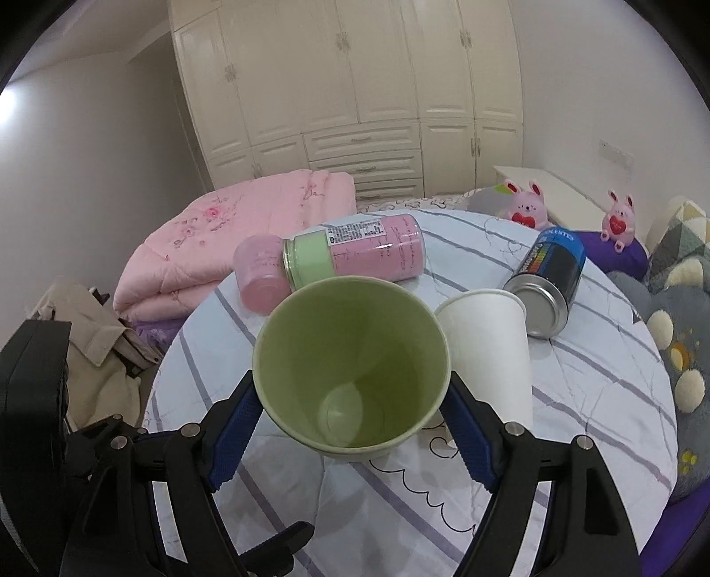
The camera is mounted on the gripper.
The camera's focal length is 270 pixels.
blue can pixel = [546, 284]
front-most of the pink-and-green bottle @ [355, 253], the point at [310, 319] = point at [310, 319]
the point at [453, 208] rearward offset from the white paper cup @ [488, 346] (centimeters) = 113
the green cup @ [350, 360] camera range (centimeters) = 16
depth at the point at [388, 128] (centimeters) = 154
